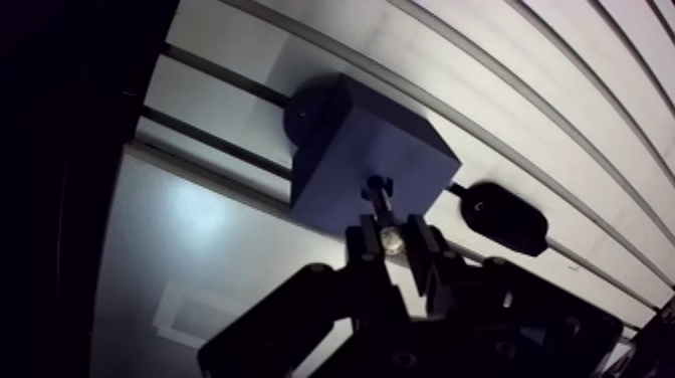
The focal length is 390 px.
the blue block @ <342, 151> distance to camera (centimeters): 20.6
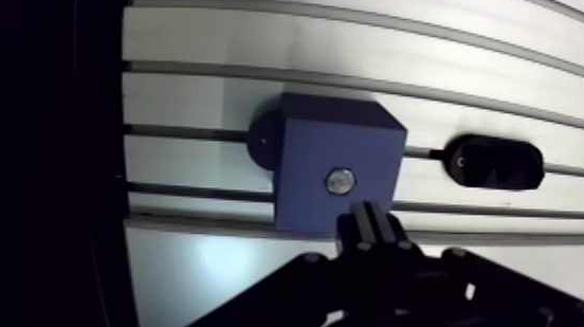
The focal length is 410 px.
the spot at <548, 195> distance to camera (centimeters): 34.9
